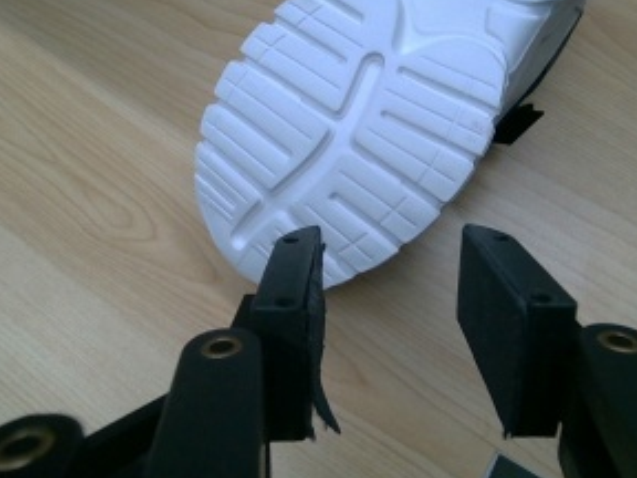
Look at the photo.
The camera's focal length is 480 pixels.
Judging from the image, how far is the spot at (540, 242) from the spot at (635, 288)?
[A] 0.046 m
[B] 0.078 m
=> [A]
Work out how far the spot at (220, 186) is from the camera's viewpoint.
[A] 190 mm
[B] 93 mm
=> [A]
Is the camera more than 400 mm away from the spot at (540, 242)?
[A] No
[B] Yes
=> [A]
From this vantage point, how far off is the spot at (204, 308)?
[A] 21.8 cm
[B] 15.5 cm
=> [A]
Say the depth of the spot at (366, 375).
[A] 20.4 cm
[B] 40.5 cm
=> [A]
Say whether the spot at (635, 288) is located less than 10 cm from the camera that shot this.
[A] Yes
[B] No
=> [B]
